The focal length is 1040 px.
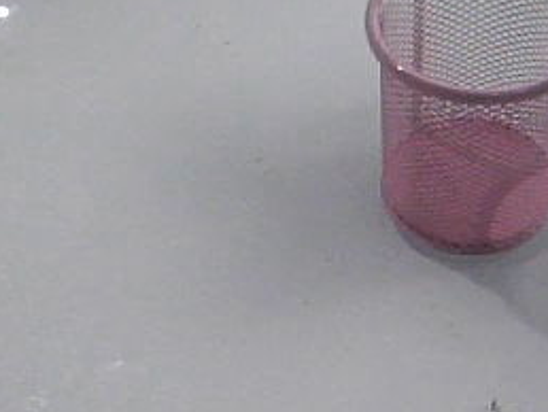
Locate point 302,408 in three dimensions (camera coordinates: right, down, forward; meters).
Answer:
(0.011, 0.080, 0.410)

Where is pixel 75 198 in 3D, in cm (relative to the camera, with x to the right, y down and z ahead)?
(-8.9, -0.3, 49.5)

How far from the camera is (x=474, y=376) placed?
41.0cm

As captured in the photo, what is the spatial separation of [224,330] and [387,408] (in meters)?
0.078

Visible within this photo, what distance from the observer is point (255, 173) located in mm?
493

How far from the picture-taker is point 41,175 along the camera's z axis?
0.506 meters

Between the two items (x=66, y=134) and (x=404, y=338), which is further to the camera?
(x=66, y=134)

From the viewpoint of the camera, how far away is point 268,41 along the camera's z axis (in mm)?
552

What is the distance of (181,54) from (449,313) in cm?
20.8

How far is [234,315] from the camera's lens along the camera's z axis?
0.443 metres

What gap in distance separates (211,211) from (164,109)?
7.2 centimetres

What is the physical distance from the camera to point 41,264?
471 mm

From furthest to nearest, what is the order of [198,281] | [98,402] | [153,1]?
[153,1], [198,281], [98,402]

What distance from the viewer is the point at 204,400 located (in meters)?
0.418

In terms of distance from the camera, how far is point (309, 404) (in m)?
0.411

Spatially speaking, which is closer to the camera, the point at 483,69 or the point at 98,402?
the point at 98,402

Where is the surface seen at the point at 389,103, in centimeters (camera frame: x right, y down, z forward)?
(4.6, -4.1, 41.3)

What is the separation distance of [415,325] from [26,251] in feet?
0.570

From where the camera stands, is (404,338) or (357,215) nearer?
(404,338)

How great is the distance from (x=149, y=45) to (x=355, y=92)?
0.112m

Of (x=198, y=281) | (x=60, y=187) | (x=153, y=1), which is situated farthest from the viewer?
(x=153, y=1)

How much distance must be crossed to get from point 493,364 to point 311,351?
0.246ft

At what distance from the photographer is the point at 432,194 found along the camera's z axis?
0.430 m
